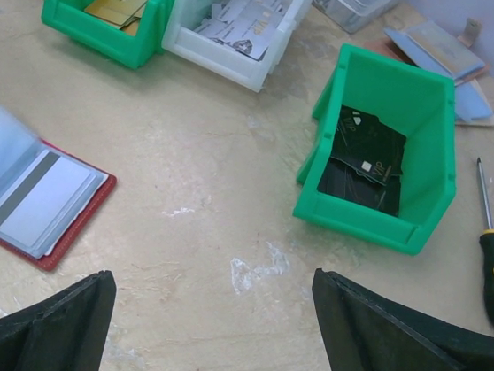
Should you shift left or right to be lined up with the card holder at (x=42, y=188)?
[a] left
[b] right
[a]

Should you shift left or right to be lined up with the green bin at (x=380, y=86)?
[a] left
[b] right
[b]

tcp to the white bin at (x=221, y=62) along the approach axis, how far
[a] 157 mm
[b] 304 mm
[b]

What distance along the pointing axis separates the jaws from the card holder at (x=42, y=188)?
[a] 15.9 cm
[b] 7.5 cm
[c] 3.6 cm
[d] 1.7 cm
[a]

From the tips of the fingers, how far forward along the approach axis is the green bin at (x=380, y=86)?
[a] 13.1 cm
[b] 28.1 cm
[b]

